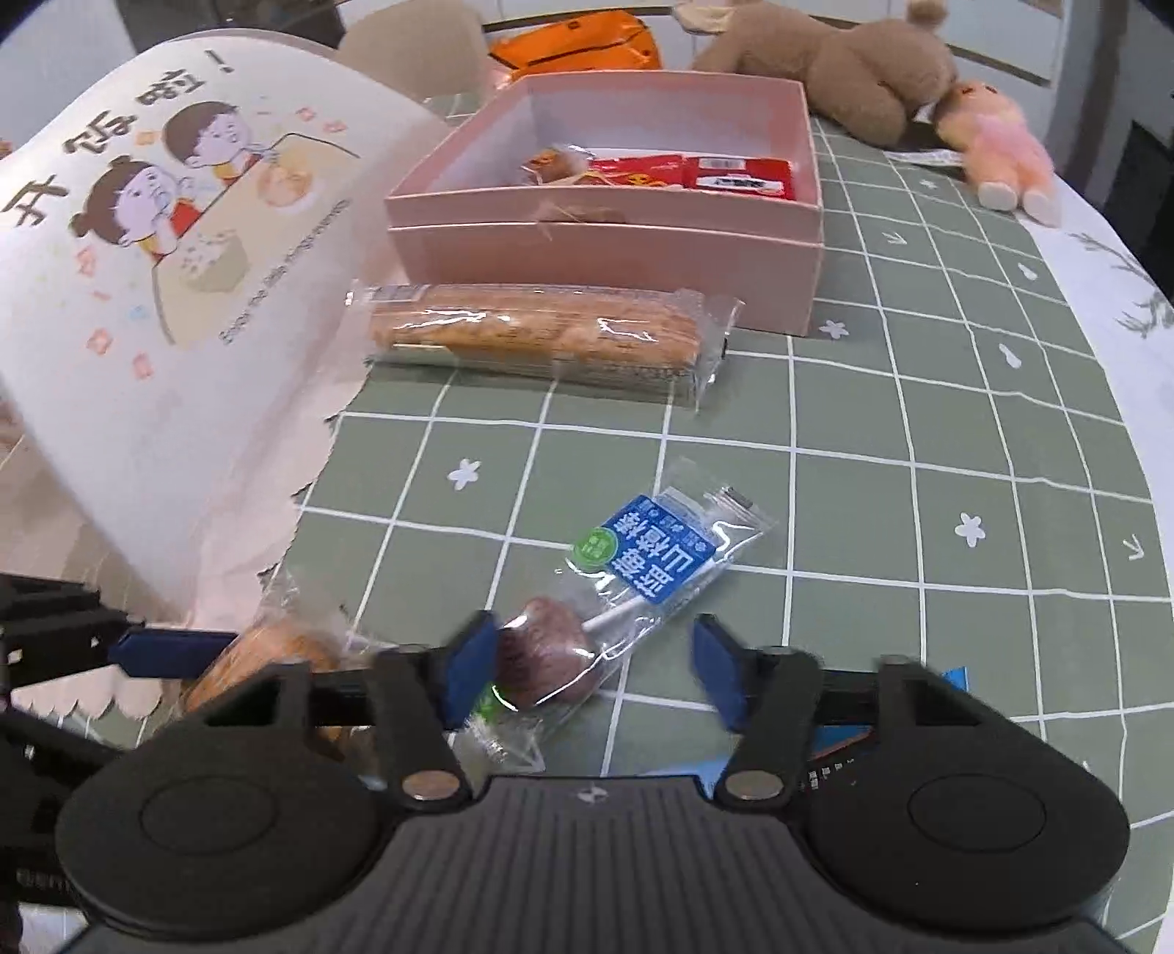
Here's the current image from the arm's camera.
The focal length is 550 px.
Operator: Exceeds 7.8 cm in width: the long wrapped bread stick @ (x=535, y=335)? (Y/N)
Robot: N.
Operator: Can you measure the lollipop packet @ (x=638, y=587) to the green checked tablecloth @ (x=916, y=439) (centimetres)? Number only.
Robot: 13.1
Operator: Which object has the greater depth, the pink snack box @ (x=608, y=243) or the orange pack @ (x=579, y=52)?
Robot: orange pack
